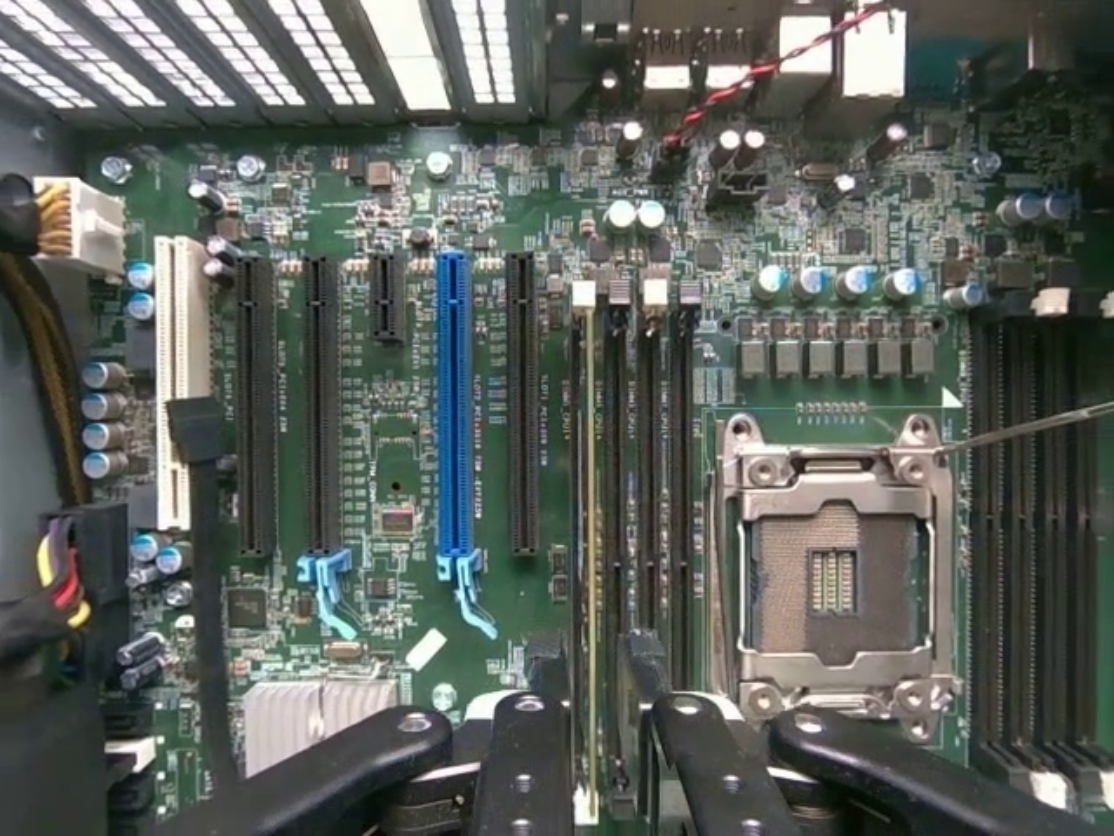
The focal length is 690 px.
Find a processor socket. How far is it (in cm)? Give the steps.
Pixel: (832, 535)
Opposite edges: (731, 578), (952, 578)
Size in pixels = 952 − 731 = 221 px
Actual size ≈ 7.0 cm
Distance from the camera = focal length × actual size ÷ size in pixels = 690 × 7.0 ÷ 221 = 21.9 cm
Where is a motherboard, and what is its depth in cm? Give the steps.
Pixel: (575, 387)
Opposite edges: (99, 490), (935, 453)
Size in pixels = √((935 − 99)² + (490 − 453)²) = 837 px
Actual size ≈ 25.8 cm
Distance from the camera = focal length × actual size ÷ size in pixels = 690 × 25.8 ÷ 837 = 21.3 cm
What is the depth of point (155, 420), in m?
0.212
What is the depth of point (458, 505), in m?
0.205
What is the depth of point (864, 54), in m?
0.183
